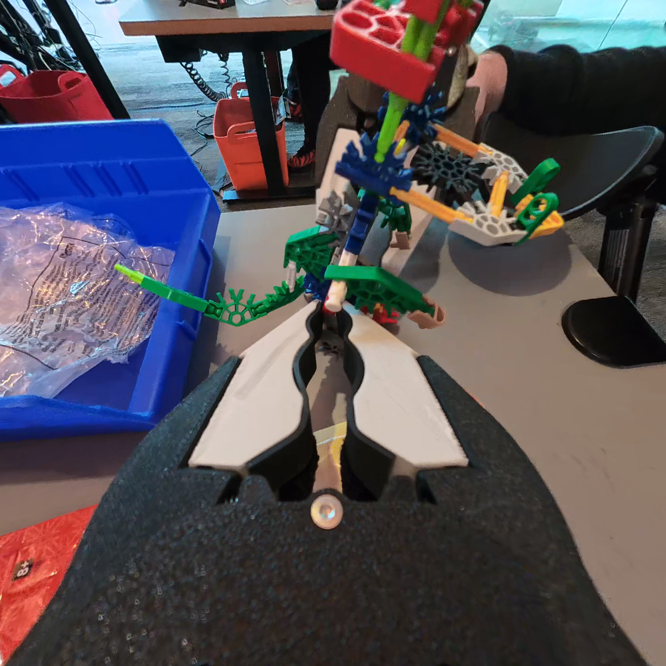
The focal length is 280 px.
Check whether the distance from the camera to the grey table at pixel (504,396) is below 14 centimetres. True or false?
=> False
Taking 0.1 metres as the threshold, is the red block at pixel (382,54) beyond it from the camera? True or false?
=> False
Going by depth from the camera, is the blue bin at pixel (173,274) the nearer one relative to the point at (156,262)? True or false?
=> True
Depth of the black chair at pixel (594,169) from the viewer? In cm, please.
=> 19.5
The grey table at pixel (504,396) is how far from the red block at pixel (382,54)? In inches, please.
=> 8.2
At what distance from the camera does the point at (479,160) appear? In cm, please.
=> 13.4
